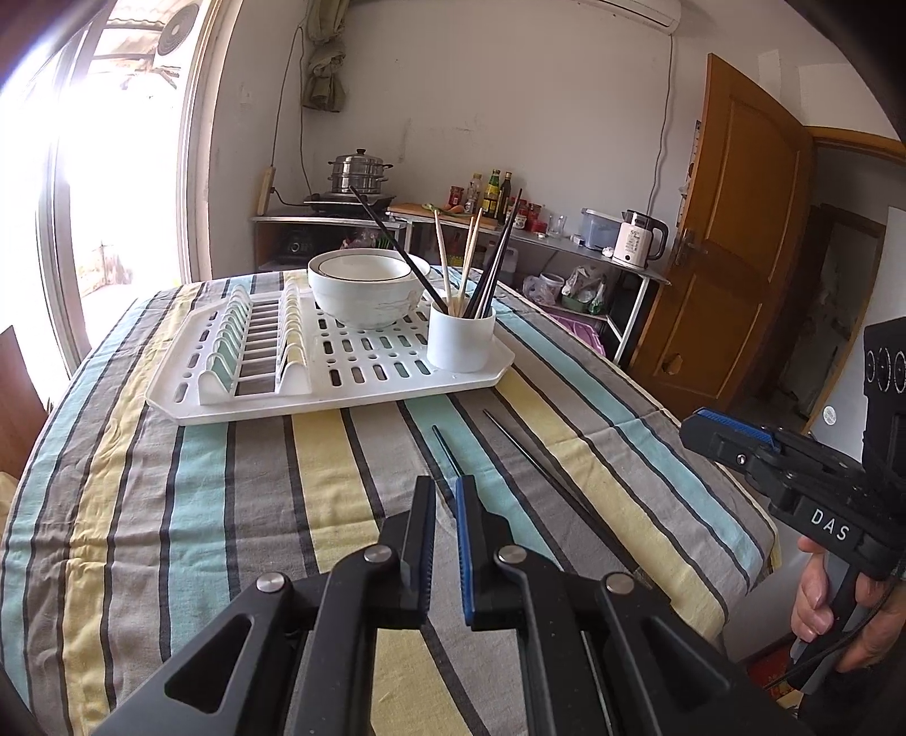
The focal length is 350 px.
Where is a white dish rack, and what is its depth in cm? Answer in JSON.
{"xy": [243, 356], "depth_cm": 33.8}
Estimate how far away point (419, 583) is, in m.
0.075
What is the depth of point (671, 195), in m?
1.343
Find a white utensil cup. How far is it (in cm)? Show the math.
Pixel: (457, 343)
Endpoints: (428, 336), (492, 342)
Size in the image = √((492 - 428)² + (342 - 336)²) = 64 px
Physical size ≈ 6.7 cm
Depth = focal length · physical size / size in the image = 350 · 6.7 / 64 = 36.6 cm
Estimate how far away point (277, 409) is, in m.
0.265
